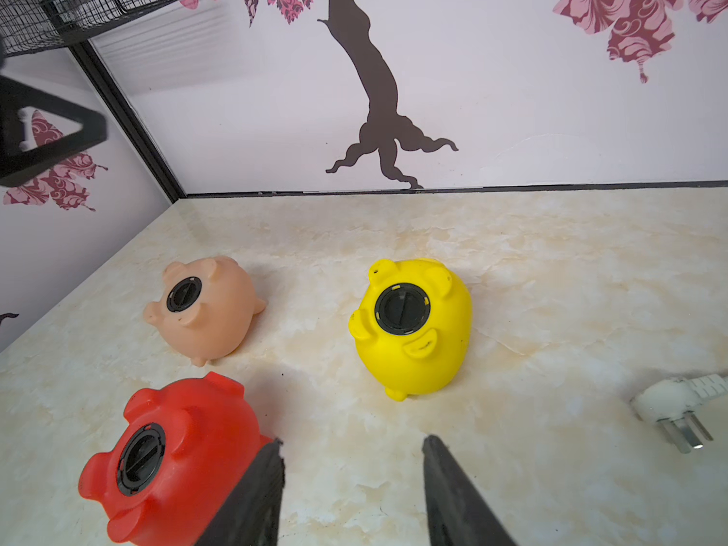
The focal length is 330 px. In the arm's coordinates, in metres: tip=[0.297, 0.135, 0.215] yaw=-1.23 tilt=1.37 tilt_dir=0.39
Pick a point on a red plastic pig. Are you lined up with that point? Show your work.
Red plastic pig: pixel (164, 480)
Where the gripper would land if lowered vertically: below the picture
Offset right in the picture ≈ -0.160 m
Offset up in the picture ≈ 0.048 m
Picture right, in the arm's axes = (cos(yaw), sin(yaw)) = (cos(-1.23), sin(-1.23)) = (0.334, -0.942)
Picture up, in the arm's axes = (-sin(yaw), cos(yaw)) = (0.942, 0.334)
Move = offset right × picture right + offset up × picture up = -0.160 × (0.334, -0.942) + 0.048 × (0.942, 0.334) = (-0.008, 0.167) m
Target = tip + move = (0.297, 0.135) + (-0.008, 0.167) = (0.289, 0.302) m
Length of the move = √((-0.008)² + 0.167²) = 0.167 m
Lined up (within 0.02 m)? 0.167 ≥ 0.02, so no
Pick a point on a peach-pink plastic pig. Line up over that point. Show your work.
Peach-pink plastic pig: pixel (206, 309)
Where the gripper would land if lowered vertically: below the picture
Offset right in the picture ≈ -0.188 m
Offset up in the picture ≈ 0.207 m
Picture right, in the arm's axes = (cos(yaw), sin(yaw)) = (cos(-1.23), sin(-1.23)) = (0.334, -0.942)
Picture up, in the arm's axes = (-sin(yaw), cos(yaw)) = (0.942, 0.334)
Move = offset right × picture right + offset up × picture up = -0.188 × (0.334, -0.942) + 0.207 × (0.942, 0.334) = (0.132, 0.246) m
Target = tip + move = (0.297, 0.135) + (0.132, 0.246) = (0.429, 0.381) m
Length of the move = √(0.132² + 0.246²) = 0.279 m
Lined up before the move (within 0.02 m)? 0.279 ≥ 0.02, so no
